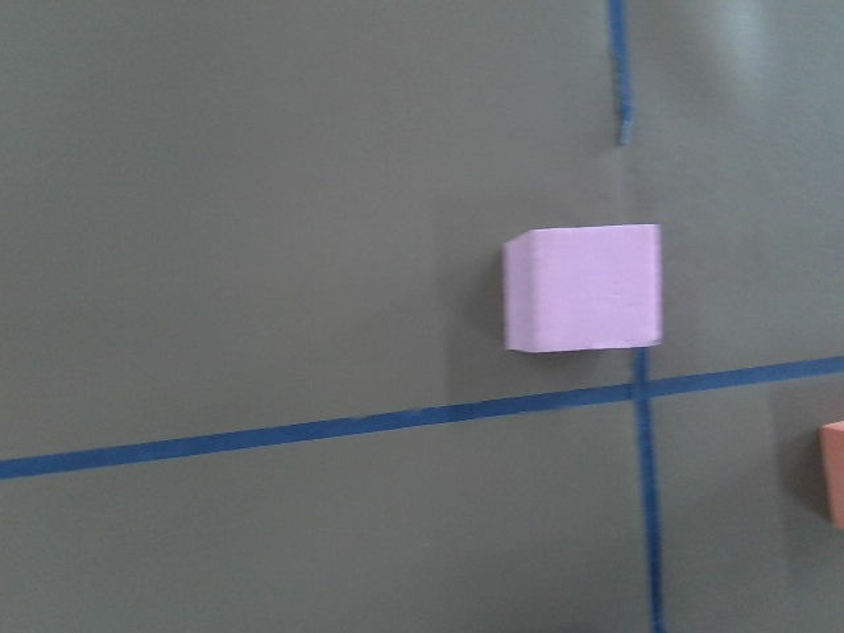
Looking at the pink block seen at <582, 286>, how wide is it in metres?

Approx. 0.058 m

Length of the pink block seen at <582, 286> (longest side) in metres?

Approx. 0.082 m

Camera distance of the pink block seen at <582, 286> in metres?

Approx. 0.296 m

